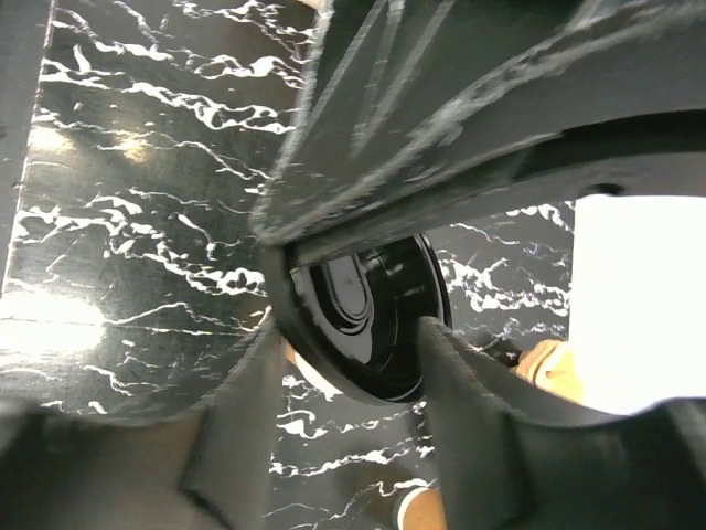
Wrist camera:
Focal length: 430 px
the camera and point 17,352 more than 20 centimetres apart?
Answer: yes
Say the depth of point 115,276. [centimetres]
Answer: 36.4 centimetres or so.
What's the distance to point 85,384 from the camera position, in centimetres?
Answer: 35.1 centimetres from the camera.
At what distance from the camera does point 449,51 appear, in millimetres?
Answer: 70 millimetres from the camera.
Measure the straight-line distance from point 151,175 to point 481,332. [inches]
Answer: My estimate is 17.1 inches.
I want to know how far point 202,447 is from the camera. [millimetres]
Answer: That's 64 millimetres.
